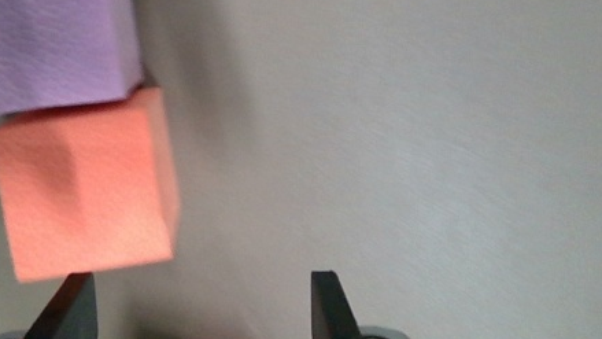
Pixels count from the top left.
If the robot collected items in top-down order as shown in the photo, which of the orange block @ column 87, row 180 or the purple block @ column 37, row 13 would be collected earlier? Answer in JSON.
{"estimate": "the purple block"}
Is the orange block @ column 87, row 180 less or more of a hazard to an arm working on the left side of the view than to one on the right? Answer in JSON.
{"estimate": "more"}
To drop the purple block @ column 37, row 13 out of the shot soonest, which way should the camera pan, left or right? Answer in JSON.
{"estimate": "right"}
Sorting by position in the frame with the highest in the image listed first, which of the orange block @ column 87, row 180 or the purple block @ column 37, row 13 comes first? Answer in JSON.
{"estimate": "the purple block"}
